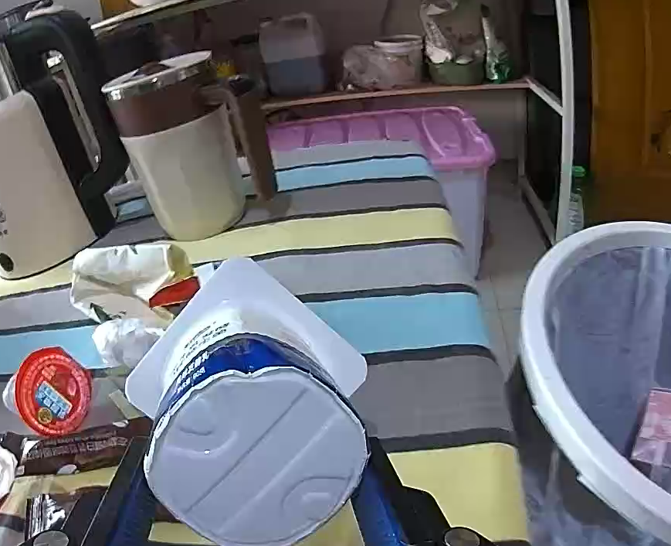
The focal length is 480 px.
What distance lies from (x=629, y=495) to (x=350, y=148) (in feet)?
1.30

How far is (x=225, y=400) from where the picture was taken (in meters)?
0.09

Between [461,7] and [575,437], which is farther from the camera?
[461,7]

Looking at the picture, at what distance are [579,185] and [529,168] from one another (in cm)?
34.0

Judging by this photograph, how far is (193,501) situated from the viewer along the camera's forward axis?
88mm

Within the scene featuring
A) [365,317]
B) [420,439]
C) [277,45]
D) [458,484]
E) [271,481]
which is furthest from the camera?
[277,45]

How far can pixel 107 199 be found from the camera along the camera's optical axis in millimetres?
416

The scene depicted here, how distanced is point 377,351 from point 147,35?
1.26 metres

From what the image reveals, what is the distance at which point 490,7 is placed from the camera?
3.630 feet

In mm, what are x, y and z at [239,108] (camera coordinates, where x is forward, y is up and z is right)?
(299, 110, -60)

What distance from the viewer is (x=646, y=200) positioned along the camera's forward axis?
1052 mm

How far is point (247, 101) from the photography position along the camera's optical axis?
302 mm

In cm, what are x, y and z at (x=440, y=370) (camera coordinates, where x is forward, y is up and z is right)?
(22.1, -4.5, 5.1)

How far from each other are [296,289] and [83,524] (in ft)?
0.73

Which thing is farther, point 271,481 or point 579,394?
point 579,394

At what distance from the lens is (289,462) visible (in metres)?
0.09

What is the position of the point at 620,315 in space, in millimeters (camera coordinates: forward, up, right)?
(307, -23, 214)

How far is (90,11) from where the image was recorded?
3.902 ft

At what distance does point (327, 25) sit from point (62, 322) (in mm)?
1169

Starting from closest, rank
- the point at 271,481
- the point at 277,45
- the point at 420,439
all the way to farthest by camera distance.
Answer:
1. the point at 271,481
2. the point at 420,439
3. the point at 277,45

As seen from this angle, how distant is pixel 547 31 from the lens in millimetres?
988

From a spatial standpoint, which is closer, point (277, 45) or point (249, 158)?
point (249, 158)
